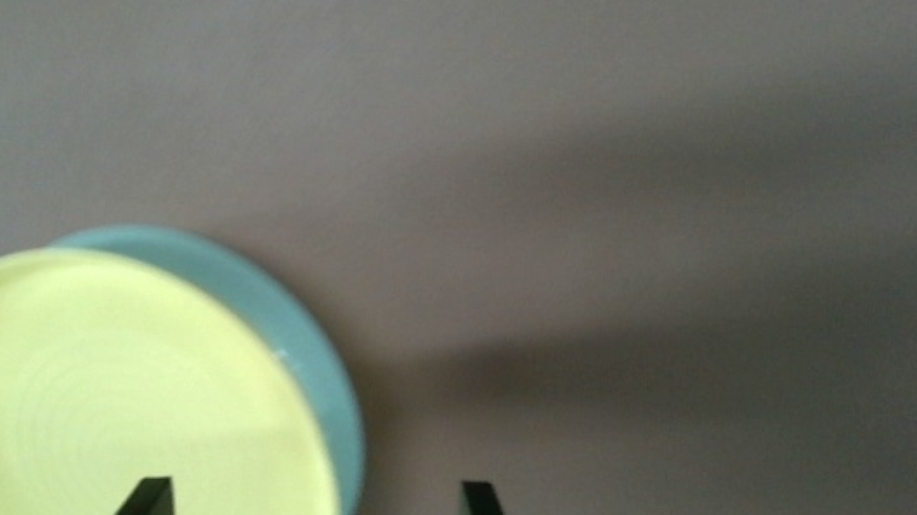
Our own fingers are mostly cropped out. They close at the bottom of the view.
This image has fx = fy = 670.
What translation, sideways and vertical only, points the jaws at the yellow plate seen at (x=63, y=377)? Report lengths in cm. Answer in JSON. Use signs: + is right and down. Answer: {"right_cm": -11.4, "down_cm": -0.1}
would 7cm of forward travel leave the gripper short of the yellow plate seen at (x=63, y=377)
Answer in JSON. Answer: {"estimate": true}
